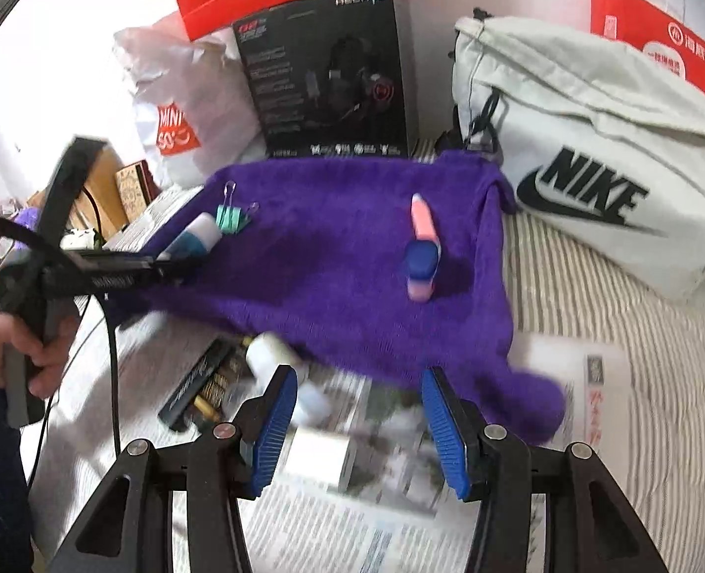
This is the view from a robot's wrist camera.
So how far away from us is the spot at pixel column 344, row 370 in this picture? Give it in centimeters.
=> 18.4 cm
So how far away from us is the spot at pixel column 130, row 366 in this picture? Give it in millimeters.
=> 214 mm
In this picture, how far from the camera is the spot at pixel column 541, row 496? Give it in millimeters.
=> 109 mm
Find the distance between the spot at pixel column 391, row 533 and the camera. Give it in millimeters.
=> 116 mm
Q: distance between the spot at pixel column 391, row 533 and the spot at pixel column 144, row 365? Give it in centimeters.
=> 23.2 cm
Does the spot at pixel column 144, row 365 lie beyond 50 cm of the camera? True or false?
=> false
